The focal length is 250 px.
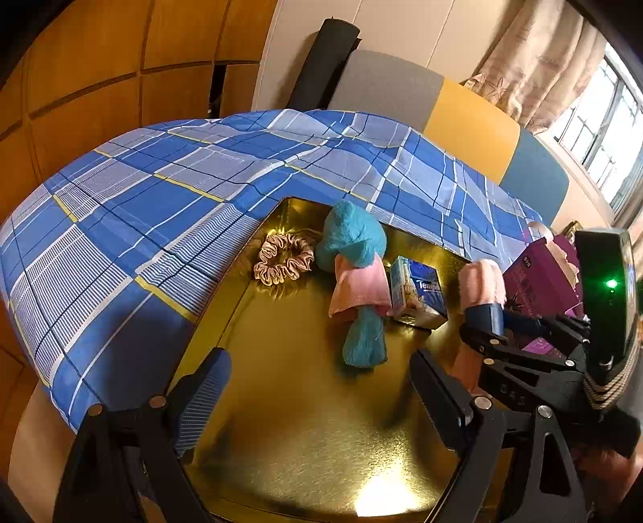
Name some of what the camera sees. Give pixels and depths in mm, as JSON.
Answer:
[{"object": "blue plaid sheet", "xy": [161, 201], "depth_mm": 280}, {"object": "beige satin scrunchie", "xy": [283, 260], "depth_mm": 241}, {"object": "padded headboard", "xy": [470, 121], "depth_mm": 677}, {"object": "gold tray", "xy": [306, 435], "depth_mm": 156}, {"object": "pink cloth", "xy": [358, 282], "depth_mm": 195}, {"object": "blue Tempo tissue pack", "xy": [418, 294], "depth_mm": 228}]

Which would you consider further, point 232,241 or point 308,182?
point 308,182

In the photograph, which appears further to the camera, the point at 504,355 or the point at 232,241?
the point at 232,241

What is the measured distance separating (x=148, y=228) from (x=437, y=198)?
58.6 cm

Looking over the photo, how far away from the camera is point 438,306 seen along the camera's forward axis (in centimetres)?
22.5

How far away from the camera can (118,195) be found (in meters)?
0.268

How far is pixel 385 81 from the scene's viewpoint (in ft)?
2.295

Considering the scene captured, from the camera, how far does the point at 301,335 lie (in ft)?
0.691

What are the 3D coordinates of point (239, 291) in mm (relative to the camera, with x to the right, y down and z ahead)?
(-69, 9, 206)

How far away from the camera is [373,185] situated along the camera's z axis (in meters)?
0.435

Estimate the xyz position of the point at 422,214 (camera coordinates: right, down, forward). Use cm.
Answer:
(19.2, -12.3, 41.8)

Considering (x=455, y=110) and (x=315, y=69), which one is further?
(x=315, y=69)

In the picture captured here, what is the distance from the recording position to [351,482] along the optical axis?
13.5 cm

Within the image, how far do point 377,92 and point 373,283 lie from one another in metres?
0.925

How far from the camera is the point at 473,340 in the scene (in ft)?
0.555

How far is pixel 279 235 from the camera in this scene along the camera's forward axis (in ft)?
0.847

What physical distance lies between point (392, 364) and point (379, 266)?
3.53 inches

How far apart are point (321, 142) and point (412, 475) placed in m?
0.623
